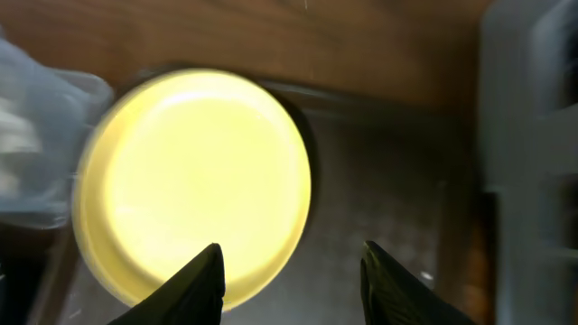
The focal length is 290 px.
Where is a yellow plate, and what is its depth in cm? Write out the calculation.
Pixel: (189, 171)
Endpoints: (76, 182), (317, 195)
Size in the image = √((317 − 76)² + (195 − 182)²) = 241 px
Physical size ≈ 19.7 cm
Depth = focal length × physical size ÷ size in the image = 290 × 19.7 ÷ 241 = 23.7 cm
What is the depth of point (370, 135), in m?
0.234
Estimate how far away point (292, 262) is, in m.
0.223
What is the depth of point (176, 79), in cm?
23.9
